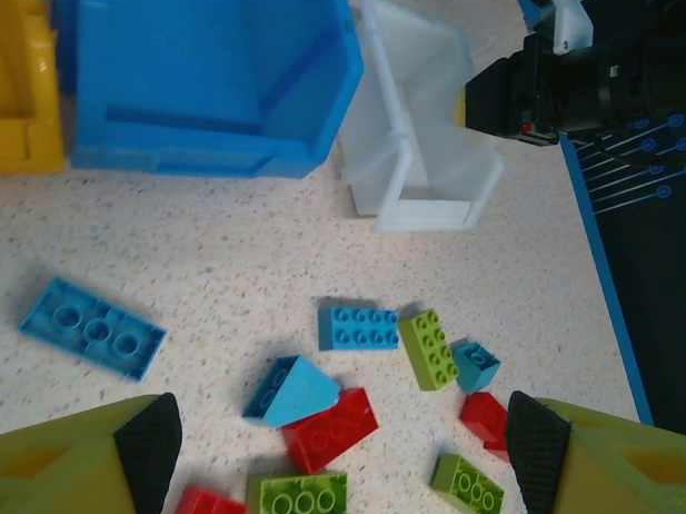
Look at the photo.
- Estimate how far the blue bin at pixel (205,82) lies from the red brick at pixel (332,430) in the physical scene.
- 267 mm.
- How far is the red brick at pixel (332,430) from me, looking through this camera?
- 293 mm.
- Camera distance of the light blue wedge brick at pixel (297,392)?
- 272 mm.
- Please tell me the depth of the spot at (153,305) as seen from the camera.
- 265 mm.
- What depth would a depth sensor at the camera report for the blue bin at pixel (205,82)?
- 322 mm.
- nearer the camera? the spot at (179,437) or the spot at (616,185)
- The spot at (179,437).
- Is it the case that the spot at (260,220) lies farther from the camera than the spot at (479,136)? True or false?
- False.
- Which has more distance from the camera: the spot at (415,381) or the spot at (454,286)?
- The spot at (454,286).
